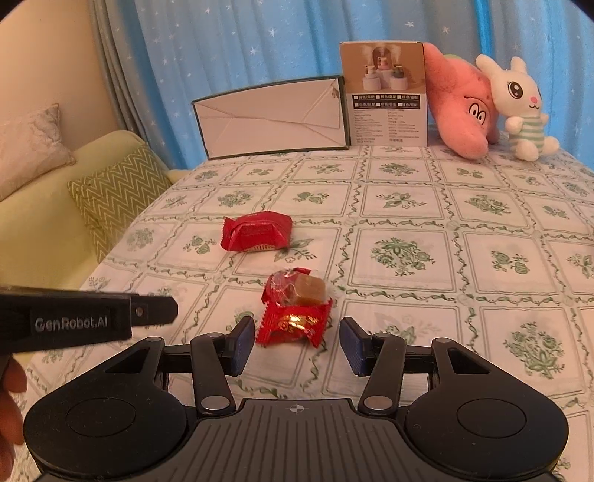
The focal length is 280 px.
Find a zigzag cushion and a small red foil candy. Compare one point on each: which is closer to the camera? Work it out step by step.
Zigzag cushion: pixel (110, 198), depth: about 88.4 cm
Small red foil candy: pixel (267, 230), depth: about 24.7 cm
Depths: 24.7 < 88.4
Closer: small red foil candy
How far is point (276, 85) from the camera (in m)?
0.39
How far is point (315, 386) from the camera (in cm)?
15.1
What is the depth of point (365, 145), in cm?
43.9
